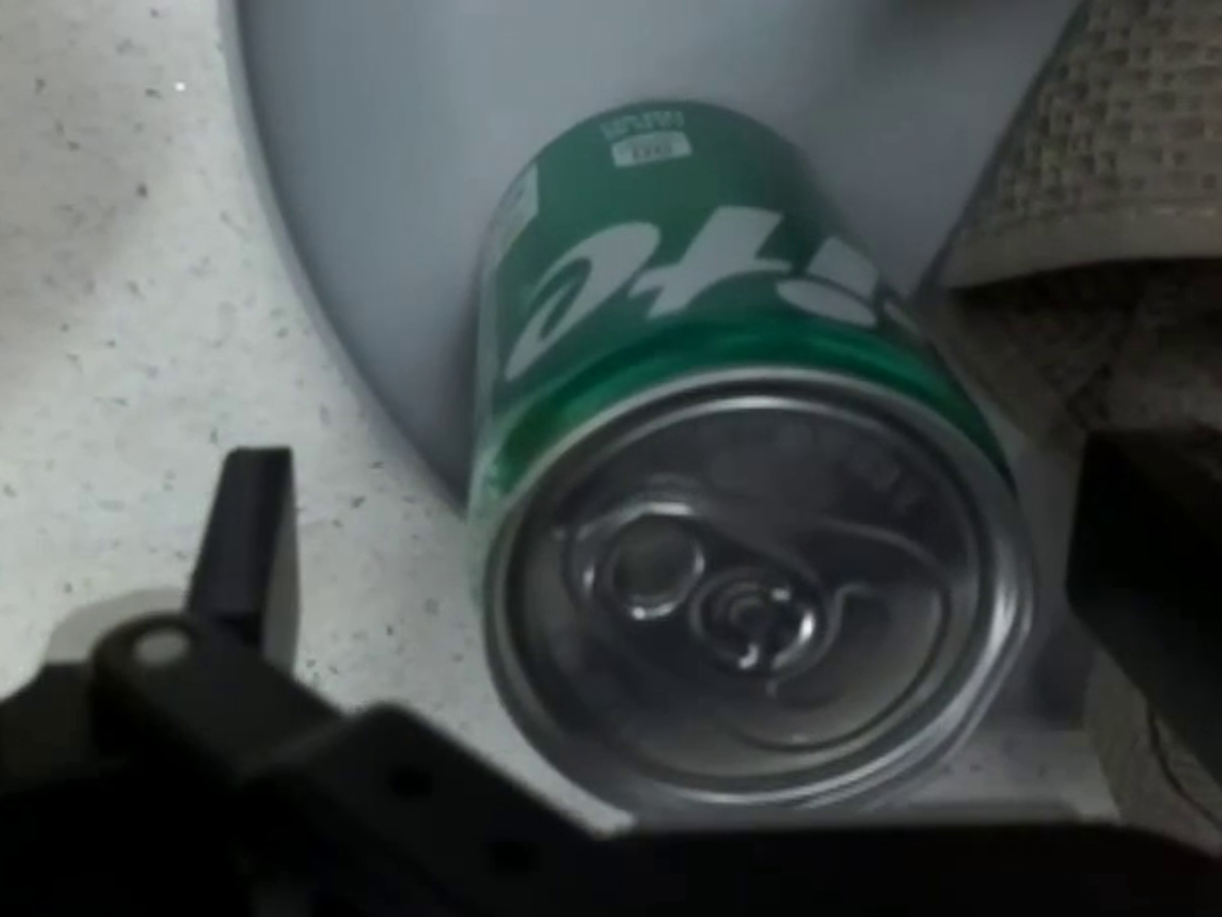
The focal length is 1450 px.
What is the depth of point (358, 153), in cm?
22.7
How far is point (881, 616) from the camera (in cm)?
14.8
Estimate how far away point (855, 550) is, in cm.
14.6
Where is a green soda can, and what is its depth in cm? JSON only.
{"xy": [748, 530], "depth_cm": 14.6}
